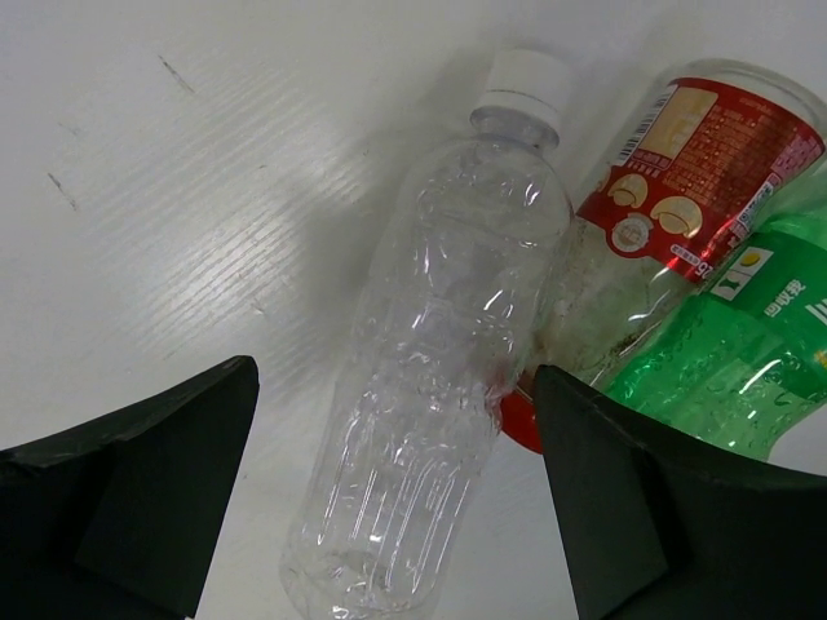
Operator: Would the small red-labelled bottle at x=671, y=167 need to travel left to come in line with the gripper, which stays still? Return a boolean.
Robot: true
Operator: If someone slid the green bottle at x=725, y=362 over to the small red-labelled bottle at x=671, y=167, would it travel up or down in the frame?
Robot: up
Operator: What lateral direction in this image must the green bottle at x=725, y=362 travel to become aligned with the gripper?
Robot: left
